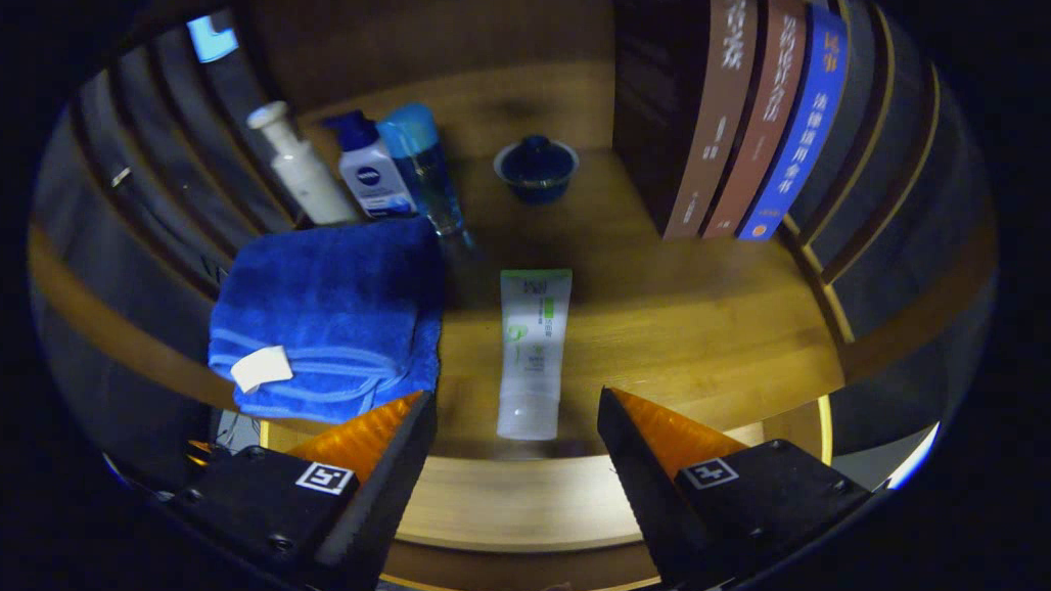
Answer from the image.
camera-frame move from the folded blue towel at (325, 318) to the white tube at (531, 352): 0.133 meters to the right, 0.028 meters down and 0.032 meters forward
The white tube, compared to the bottles, appears on the right side in the image.
The folded blue towel at (325, 318) is the target; the vertical direction the bottles needs to travel in the image is down.
